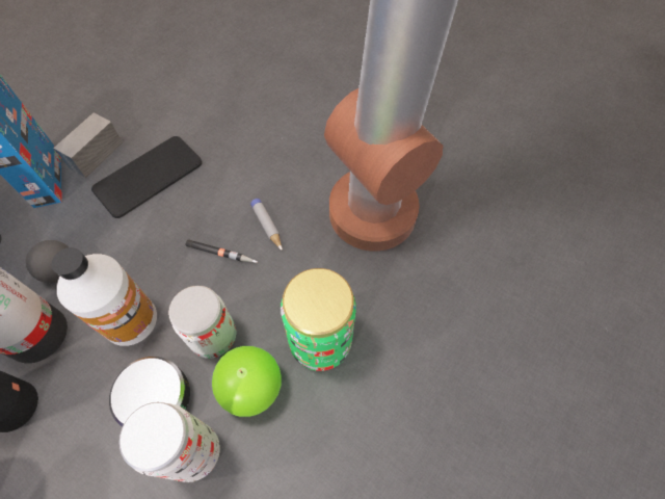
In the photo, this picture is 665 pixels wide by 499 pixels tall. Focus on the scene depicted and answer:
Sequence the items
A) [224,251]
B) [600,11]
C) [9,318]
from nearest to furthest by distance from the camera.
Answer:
1. [9,318]
2. [224,251]
3. [600,11]

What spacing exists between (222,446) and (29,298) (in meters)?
0.276

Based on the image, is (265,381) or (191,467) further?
(265,381)

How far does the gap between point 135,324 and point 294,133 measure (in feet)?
1.263

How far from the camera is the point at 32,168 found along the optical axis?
639 mm

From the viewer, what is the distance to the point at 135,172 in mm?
726

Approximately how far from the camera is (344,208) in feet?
2.181

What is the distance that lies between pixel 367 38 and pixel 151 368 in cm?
42.8

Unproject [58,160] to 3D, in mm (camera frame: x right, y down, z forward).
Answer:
(-421, -137, 735)

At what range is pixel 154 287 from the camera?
645mm

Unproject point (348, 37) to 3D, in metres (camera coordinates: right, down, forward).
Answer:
(0.030, -0.392, 0.885)

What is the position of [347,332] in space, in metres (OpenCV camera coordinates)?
(0.016, 0.087, 0.502)

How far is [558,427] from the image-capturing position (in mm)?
562

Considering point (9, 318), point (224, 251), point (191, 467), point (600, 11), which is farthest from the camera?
point (600, 11)

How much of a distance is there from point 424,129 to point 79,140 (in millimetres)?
506

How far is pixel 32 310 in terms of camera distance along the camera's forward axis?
543 millimetres

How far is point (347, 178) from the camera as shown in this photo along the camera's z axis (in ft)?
2.261

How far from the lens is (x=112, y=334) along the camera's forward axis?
0.566m

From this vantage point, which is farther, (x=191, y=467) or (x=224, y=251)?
(x=224, y=251)

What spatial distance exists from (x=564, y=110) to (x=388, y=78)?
498 millimetres

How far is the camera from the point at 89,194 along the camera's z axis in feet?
2.348

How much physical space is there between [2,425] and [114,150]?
1.371 feet
